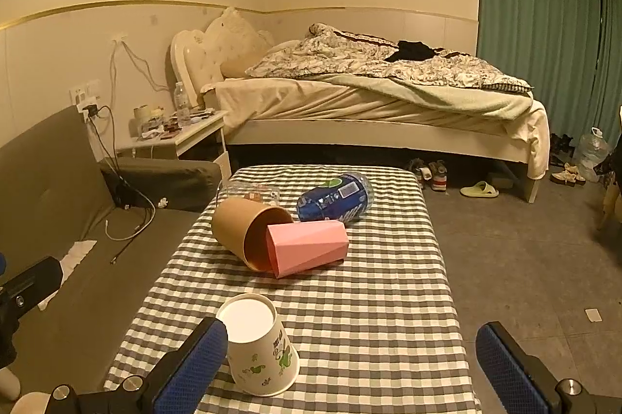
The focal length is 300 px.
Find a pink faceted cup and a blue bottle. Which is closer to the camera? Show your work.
Pink faceted cup: at (307, 246), depth ≈ 35.2 cm
Blue bottle: at (335, 199), depth ≈ 42.2 cm
Depths: 35.2 < 42.2
Closer to the camera: pink faceted cup
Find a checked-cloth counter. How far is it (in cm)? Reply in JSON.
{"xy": [353, 322], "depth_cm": 32.0}
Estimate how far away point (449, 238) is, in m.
1.289
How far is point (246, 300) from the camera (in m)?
0.242
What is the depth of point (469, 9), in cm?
211.6
